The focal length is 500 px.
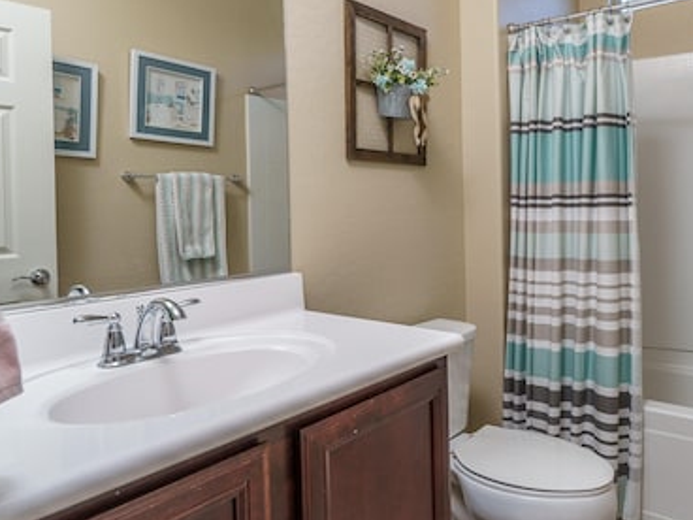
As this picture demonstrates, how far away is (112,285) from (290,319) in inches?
15.4

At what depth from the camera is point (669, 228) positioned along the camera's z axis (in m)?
2.18

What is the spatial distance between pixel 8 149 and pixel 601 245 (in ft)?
5.41

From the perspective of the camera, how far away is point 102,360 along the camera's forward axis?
41.6 inches

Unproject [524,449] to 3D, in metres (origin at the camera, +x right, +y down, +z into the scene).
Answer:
(0.54, 0.56, 1.45)

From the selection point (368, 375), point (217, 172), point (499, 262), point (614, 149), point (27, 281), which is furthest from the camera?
point (499, 262)

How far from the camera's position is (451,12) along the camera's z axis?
1875 millimetres

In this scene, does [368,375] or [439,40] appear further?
[439,40]

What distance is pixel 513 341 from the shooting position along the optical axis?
1.92 metres

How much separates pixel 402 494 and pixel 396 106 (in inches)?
44.3

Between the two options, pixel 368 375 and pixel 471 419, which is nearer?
pixel 368 375

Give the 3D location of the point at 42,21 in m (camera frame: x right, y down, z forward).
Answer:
(-0.56, -0.46, 1.04)

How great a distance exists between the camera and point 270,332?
1.20 m

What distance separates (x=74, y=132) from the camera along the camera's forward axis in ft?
3.62

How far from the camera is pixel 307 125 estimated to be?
1.45 meters

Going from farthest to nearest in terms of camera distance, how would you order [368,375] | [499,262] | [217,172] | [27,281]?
[499,262]
[217,172]
[27,281]
[368,375]

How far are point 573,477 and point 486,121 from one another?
1.29 meters

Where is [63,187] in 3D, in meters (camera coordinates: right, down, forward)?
(-0.53, -0.15, 1.09)

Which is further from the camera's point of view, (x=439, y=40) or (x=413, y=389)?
(x=439, y=40)

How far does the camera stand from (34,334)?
1.05 m

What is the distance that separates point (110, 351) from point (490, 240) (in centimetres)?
137

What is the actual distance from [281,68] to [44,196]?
63 centimetres

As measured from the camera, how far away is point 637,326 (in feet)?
5.37
